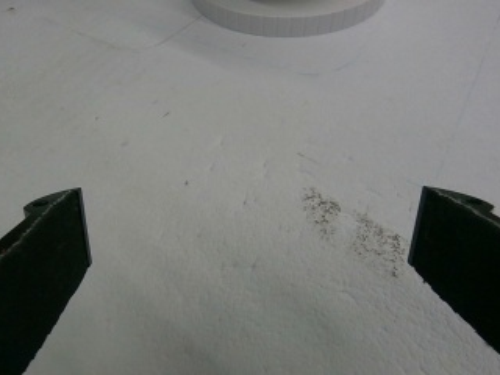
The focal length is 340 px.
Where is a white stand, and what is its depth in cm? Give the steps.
Position in the image: (260, 17)
Edges: (210, 18), (364, 18)
Apparent span = 364 − 210 = 154 px
Actual span ≈ 11.8 cm
Depth = focal length × actual span ÷ apparent span = 340 × 11.8 ÷ 154 = 26.1 cm
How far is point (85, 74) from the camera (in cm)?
24.1
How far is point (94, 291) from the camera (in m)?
0.145
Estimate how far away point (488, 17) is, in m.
0.249
